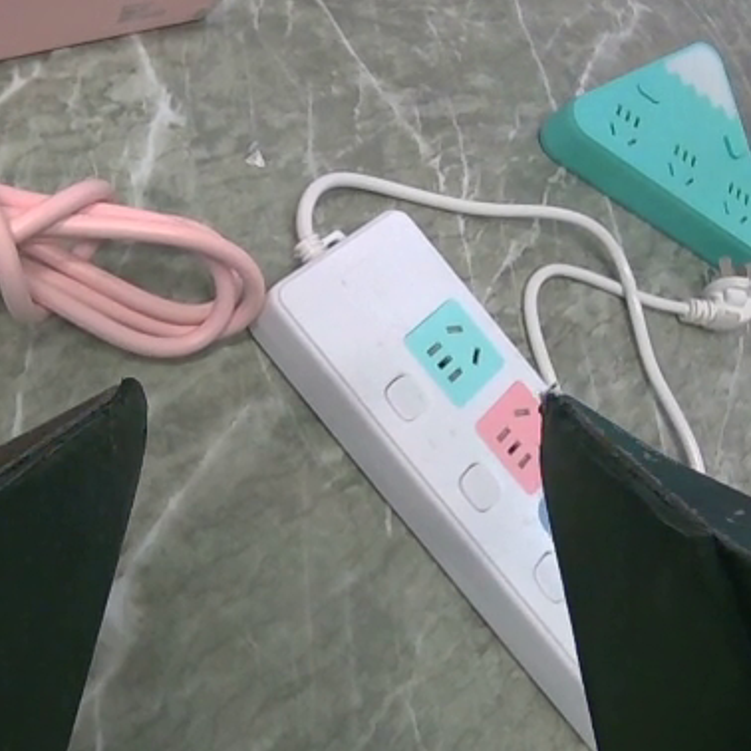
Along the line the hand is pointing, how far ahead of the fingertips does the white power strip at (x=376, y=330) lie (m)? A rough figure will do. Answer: 0.10
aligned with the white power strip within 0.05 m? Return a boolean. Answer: false
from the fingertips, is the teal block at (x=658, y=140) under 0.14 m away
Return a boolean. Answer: false
